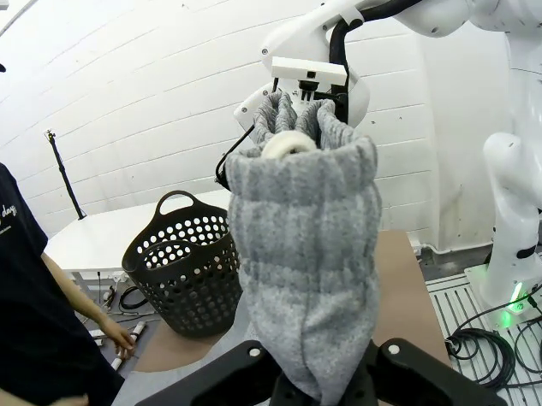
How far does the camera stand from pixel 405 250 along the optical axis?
685 mm

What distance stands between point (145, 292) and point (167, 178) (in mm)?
1468

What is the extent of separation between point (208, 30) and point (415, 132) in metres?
1.291

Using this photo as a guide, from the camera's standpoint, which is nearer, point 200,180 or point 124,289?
point 200,180

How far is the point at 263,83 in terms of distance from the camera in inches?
63.41

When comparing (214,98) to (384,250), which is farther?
(214,98)

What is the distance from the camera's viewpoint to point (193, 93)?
1670 mm

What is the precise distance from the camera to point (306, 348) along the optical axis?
0.243ft

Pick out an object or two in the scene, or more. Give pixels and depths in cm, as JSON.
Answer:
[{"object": "grey pants", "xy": [306, 254], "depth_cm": 7.1}]

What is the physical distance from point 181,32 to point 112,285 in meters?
2.063

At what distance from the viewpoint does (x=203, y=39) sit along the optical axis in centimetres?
154.5

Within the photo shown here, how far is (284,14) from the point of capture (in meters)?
1.447

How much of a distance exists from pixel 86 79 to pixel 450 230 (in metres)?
2.602

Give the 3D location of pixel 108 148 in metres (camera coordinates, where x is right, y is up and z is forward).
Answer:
(-1.103, 0.375, 1.882)

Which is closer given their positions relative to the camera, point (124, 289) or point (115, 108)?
point (115, 108)

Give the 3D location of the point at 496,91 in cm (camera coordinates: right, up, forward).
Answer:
(128.1, 63.9, 134.7)

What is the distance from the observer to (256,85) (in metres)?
1.618

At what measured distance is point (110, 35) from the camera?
1574mm
